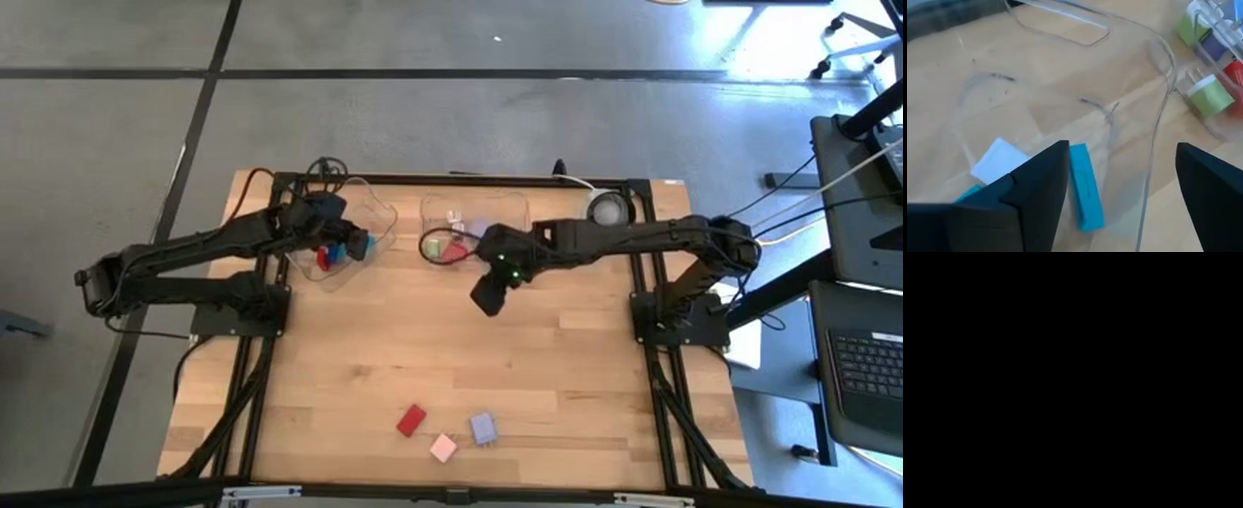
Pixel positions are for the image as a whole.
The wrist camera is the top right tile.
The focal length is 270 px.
[INFO] the white block @ (998, 160) forward offset from the fingertips along the tool axis: 100 mm.
[INFO] the teal block @ (1085, 186) forward offset from the fingertips along the tool axis: 78 mm.
[INFO] Gripper-view vertical move to the white block @ (998, 160): Down.
[INFO] jaw alignment to the teal block @ (1085, 186): 20 mm to the left, then 74 mm down.
[INFO] the white block @ (998, 160) left/right of gripper: Left.
